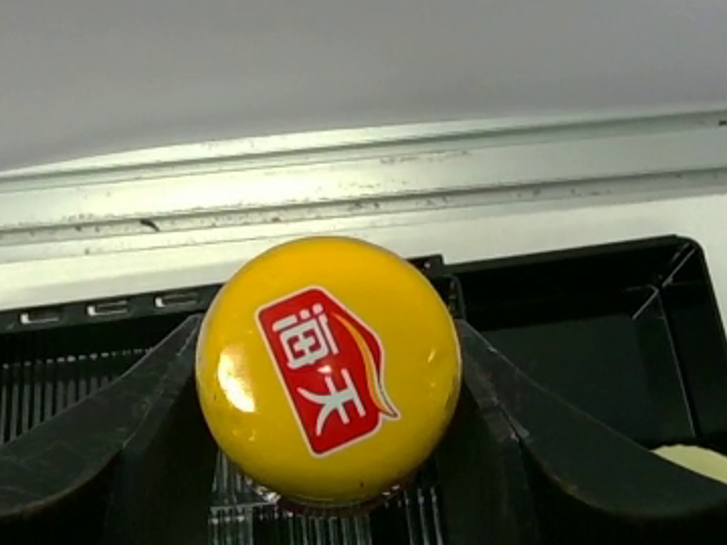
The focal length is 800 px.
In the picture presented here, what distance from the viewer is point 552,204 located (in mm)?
376

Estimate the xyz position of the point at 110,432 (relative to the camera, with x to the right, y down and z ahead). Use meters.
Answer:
(-0.027, 0.017, 0.085)

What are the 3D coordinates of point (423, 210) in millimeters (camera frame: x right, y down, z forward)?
(28, -30, 383)

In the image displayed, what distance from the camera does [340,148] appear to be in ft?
1.28

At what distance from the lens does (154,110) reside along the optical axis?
0.35 metres

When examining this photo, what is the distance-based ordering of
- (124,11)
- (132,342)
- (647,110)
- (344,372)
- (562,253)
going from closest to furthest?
(344,372) → (124,11) → (562,253) → (132,342) → (647,110)

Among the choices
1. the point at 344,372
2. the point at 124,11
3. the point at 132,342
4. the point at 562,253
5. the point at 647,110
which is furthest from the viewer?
the point at 647,110

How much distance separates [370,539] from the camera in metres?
0.30

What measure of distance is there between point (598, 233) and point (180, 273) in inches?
7.53

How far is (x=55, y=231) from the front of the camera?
0.39 meters

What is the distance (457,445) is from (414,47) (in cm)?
25.3

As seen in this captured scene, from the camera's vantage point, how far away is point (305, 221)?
1.265 ft

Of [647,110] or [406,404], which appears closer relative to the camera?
[406,404]

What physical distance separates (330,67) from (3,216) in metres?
0.19

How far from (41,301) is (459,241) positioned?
0.20 m

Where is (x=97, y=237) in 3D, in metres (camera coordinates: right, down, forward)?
(-0.132, -0.018, 0.388)

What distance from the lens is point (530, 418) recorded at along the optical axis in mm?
91

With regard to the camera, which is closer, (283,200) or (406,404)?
(406,404)

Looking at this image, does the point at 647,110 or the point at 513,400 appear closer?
the point at 513,400

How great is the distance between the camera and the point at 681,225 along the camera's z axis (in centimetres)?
35.0

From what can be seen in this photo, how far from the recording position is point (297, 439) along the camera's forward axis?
0.307ft

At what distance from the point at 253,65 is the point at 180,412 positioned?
0.811 ft

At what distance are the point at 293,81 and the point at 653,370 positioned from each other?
19.1 centimetres
